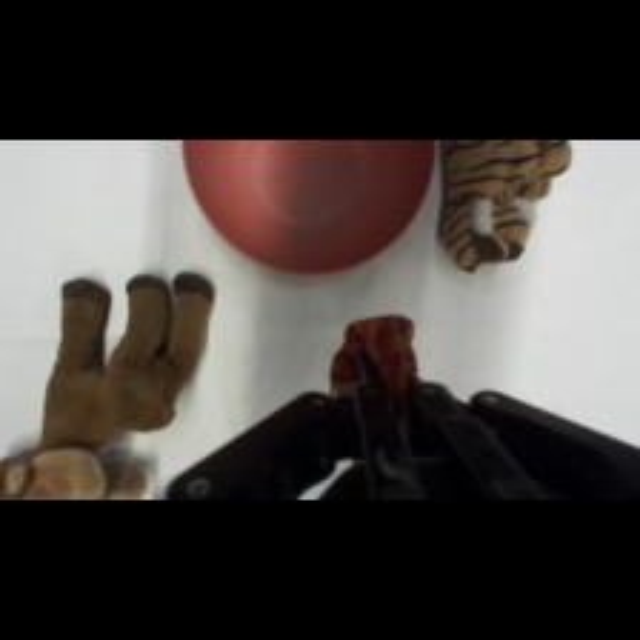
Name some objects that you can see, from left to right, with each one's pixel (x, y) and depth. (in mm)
brown plush toy: [90, 404], 258 mm
red bowl: [292, 207], 295 mm
striped tiger plush toy: [492, 187], 257 mm

